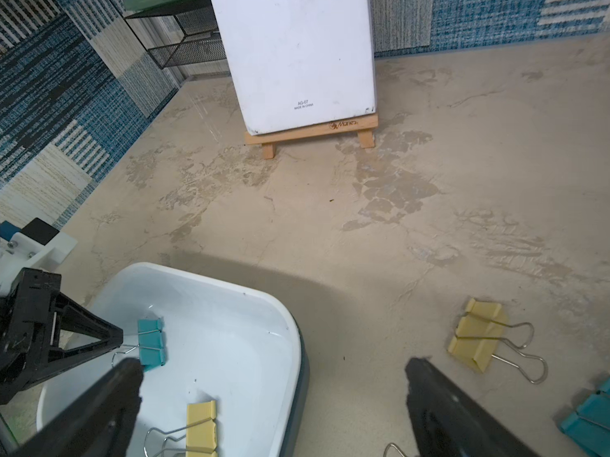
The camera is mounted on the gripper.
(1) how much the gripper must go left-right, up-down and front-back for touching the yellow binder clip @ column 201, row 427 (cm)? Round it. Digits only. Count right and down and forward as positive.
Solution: [-7, 18, 8]
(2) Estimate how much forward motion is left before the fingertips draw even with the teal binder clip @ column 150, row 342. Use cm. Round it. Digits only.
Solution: 16
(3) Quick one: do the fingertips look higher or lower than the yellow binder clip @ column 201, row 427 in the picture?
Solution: higher
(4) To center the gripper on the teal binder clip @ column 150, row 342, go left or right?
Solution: left
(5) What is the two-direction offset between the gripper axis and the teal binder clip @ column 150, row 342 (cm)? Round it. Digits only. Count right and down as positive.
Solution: [-14, 17]
